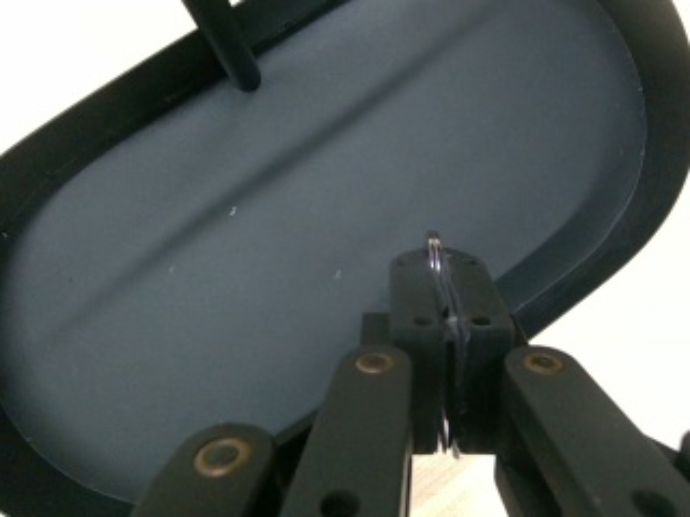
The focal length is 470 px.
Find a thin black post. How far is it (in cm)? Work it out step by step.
Location: (223, 44)
Opposite edges: (213, 49), (242, 31)
Size in the image = √((242 - 213)² + (49 - 31)²) = 34 px
True size ≈ 1.2 cm
Depth = focal length · true size / size in the image = 470 · 1.2 / 34 = 16.6 cm
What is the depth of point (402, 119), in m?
0.19
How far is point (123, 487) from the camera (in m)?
0.18
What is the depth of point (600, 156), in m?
0.20
